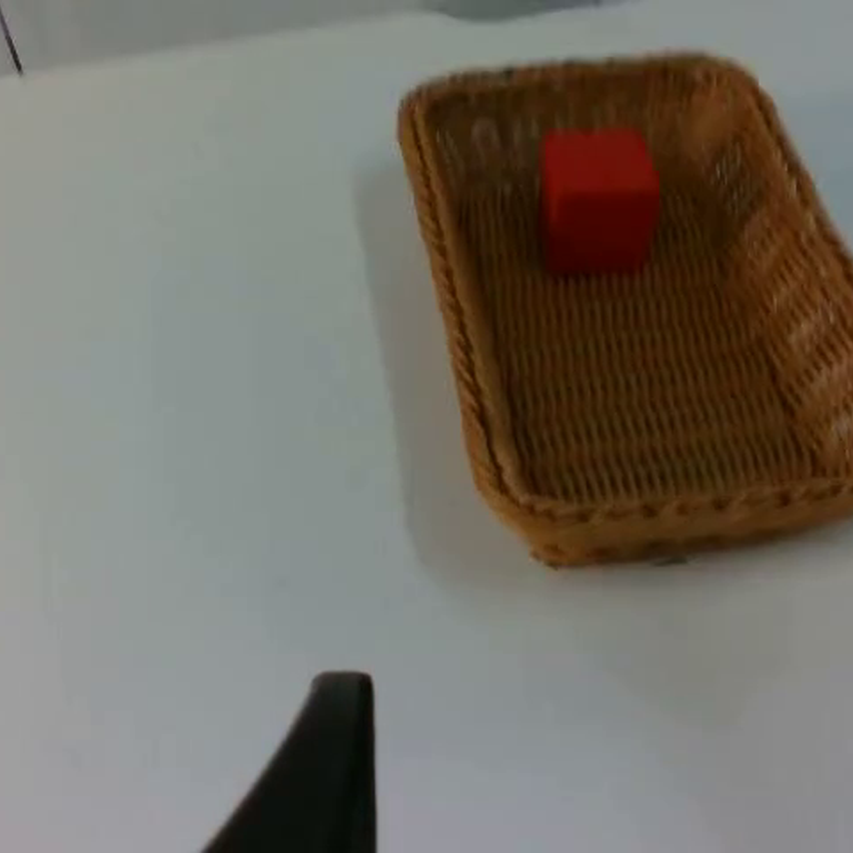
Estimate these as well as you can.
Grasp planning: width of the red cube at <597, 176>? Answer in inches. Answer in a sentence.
The physical width of the red cube at <597, 176> comes out to 2 in.
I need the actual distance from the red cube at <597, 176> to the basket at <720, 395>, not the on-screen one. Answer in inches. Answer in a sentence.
Measured point to point, the red cube at <597, 176> and the basket at <720, 395> are 5 in apart.
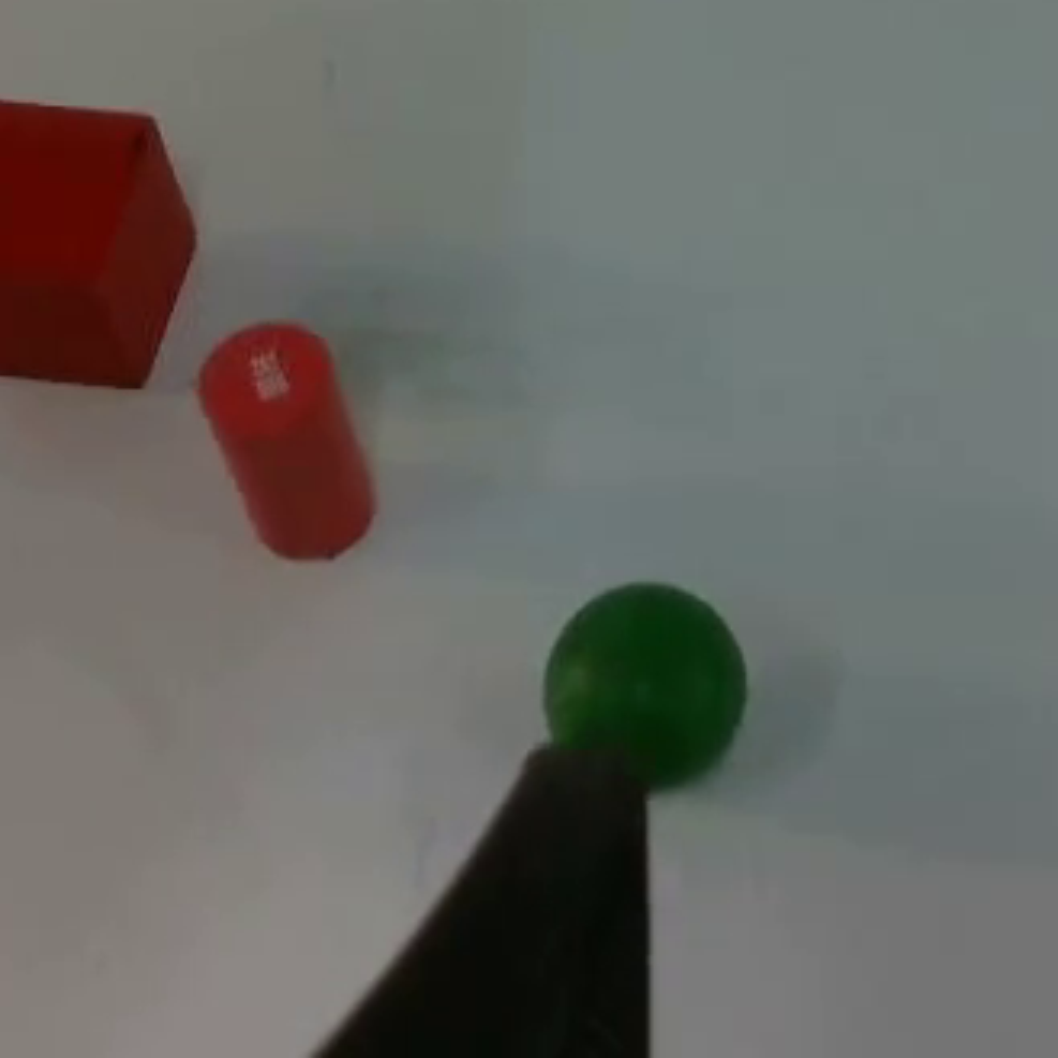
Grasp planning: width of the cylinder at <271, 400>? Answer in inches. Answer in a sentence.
The physical width of the cylinder at <271, 400> comes out to 1 in.
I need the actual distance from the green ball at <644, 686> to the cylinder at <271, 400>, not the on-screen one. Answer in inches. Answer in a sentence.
Measured point to point, the green ball at <644, 686> and the cylinder at <271, 400> are 4 in apart.
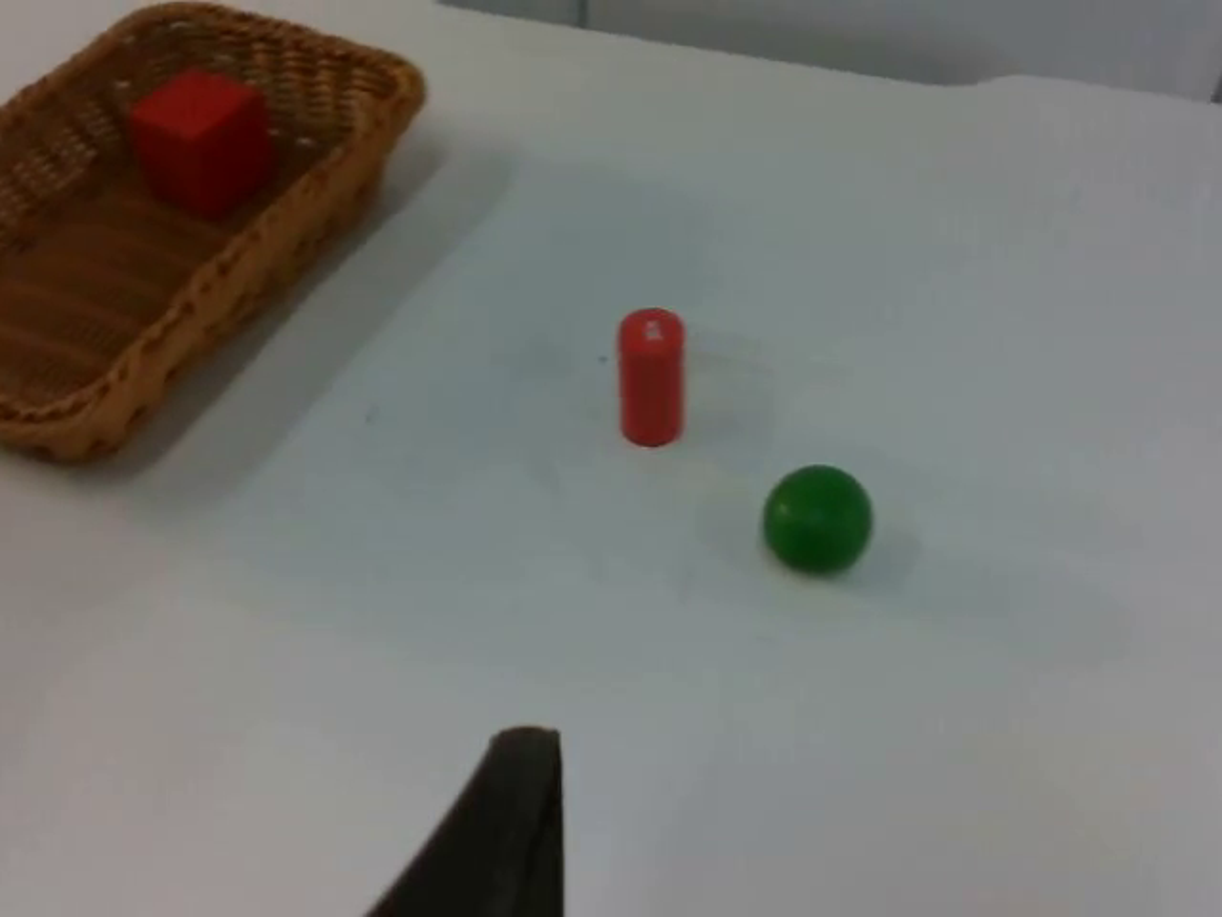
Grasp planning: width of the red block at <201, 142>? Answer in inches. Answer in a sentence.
The physical width of the red block at <201, 142> comes out to 3 in.
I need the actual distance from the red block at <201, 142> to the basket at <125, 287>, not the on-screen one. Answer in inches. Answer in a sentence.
Measured point to point, the red block at <201, 142> and the basket at <125, 287> are 3 in apart.
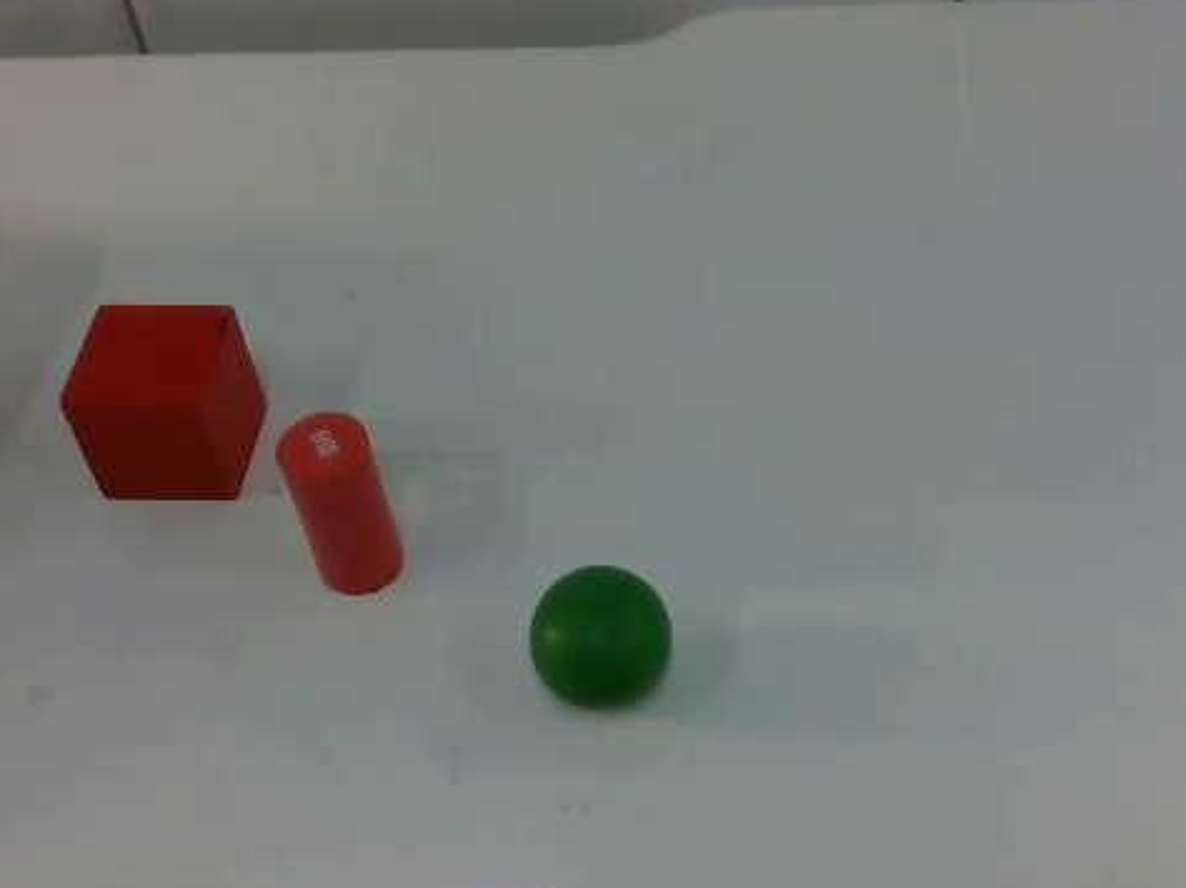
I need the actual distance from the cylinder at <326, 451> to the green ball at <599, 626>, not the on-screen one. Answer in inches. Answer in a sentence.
Measured point to point, the cylinder at <326, 451> and the green ball at <599, 626> are 4 in apart.
